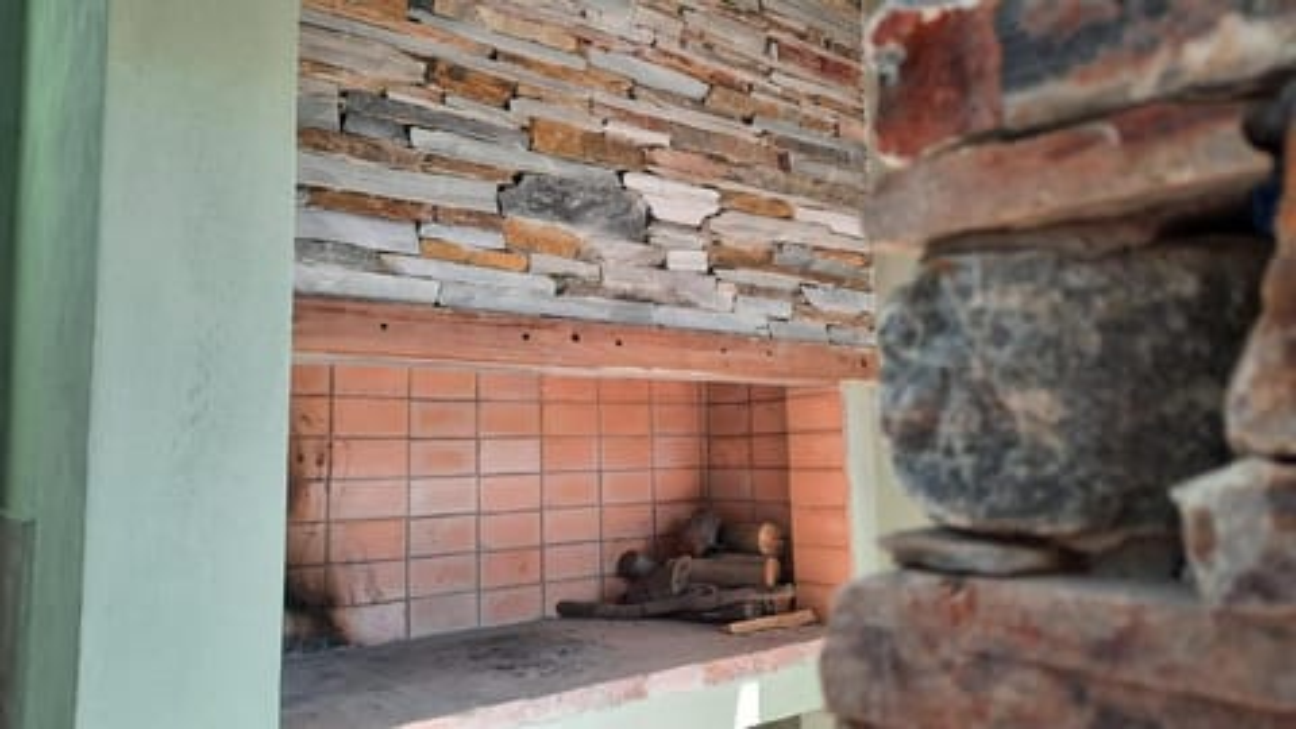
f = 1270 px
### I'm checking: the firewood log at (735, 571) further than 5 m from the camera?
no

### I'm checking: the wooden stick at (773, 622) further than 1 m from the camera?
yes

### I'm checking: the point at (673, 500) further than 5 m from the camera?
no

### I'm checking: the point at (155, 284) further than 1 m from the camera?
yes

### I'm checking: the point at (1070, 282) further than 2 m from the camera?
no

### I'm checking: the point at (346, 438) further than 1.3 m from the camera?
yes

